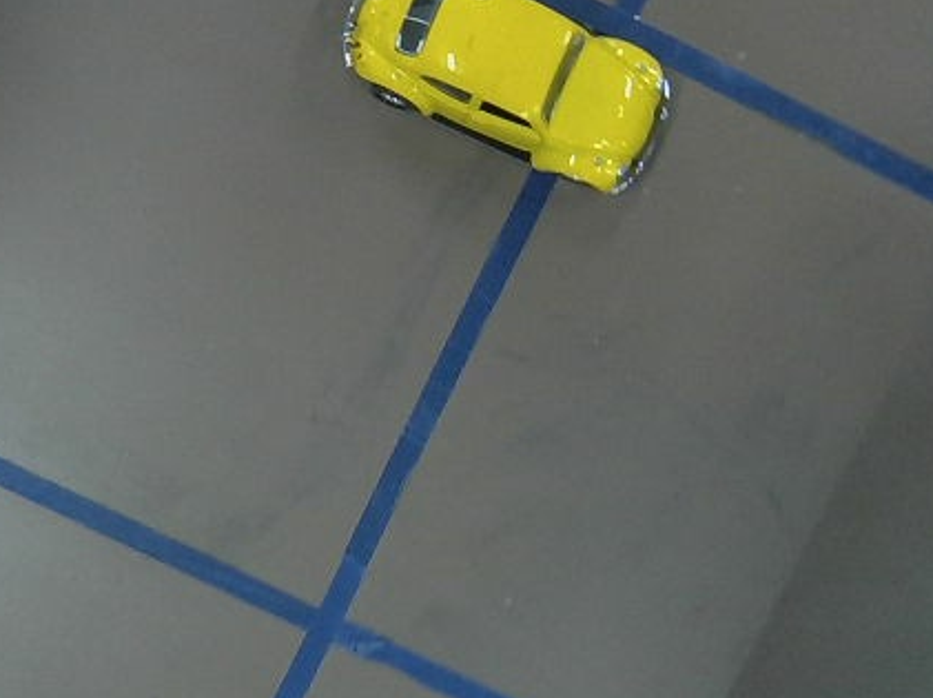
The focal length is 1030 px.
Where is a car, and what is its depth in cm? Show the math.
Pixel: (448, 45)
Opposite edges: (353, 4), (656, 136)
Size in the image = sqrt((656 - 353)^2 + (136 - 4)^2) = 331 px
True size: about 11.3 cm
Depth = focal length * true size / size in the image = 1030 * 11.3 / 331 = 35.2 cm
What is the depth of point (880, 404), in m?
0.378
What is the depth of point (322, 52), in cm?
36.6
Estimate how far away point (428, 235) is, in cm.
37.2
